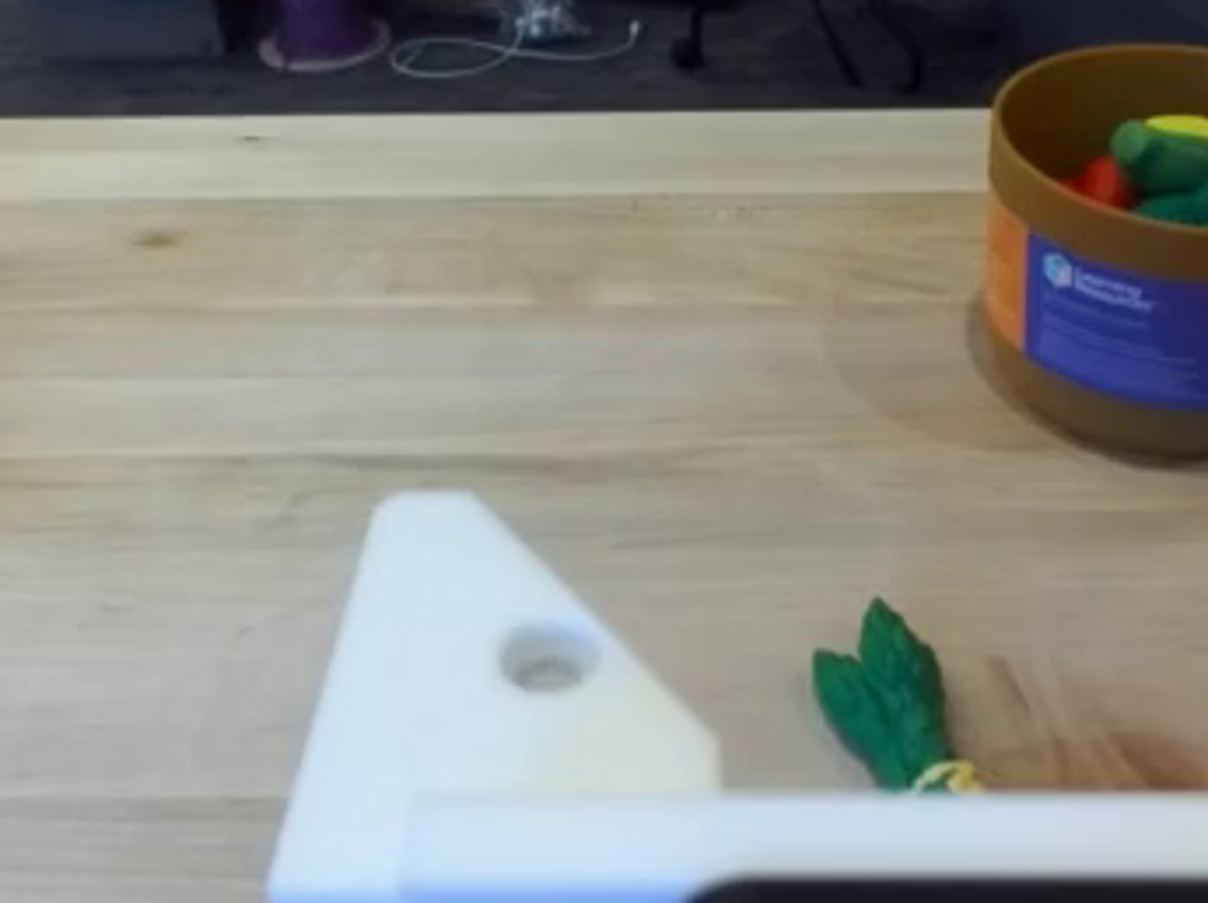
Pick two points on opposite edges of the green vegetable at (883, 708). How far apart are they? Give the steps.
Actual size ≈ 3.3 cm
Endpoints: (832, 726), (945, 688)
Size in pixels = √((945 - 832)² + (726 - 688)²) = 119 px
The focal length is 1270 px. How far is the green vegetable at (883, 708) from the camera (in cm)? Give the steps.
Distance = focal length × actual size / size in pixels = 1270 × 3.3 / 119 = 35.2 cm
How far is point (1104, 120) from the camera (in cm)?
49.2
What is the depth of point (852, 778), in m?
0.339
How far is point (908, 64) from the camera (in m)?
2.826
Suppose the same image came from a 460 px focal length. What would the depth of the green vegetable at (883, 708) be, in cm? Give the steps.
Distance = focal length × actual size / size in pixels = 460 × 3.3 / 119 = 12.8 cm
